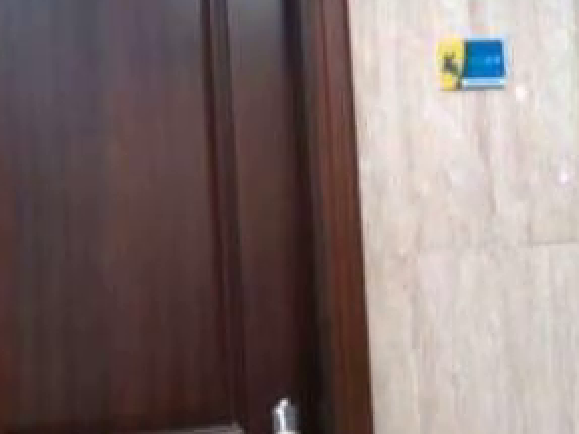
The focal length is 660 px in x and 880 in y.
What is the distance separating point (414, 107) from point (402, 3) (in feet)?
0.443

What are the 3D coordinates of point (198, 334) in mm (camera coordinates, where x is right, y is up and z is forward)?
(-151, -147, 1084)

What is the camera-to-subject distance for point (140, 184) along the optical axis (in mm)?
1106

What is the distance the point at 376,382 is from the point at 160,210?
0.416 meters

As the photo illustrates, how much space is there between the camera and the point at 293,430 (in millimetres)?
1078

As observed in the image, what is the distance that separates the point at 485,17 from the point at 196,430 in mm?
715

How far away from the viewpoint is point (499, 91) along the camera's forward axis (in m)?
1.148

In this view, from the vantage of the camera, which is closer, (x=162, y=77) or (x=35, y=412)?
(x=35, y=412)

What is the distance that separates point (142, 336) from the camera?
3.502 feet

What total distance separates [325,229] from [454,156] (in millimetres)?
245

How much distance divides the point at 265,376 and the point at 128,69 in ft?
1.487

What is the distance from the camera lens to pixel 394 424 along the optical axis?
1.026 metres

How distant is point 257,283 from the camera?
1.115 m

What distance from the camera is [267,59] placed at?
117.9cm

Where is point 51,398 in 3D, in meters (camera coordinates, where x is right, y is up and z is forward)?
(-0.382, -0.218, 1.025)

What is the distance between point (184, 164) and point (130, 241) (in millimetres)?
135

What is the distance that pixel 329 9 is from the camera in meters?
1.092

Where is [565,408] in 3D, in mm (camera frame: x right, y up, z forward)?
(461, -240, 1085)

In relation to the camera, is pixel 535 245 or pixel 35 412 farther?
pixel 535 245

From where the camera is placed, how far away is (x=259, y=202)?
3.733 feet
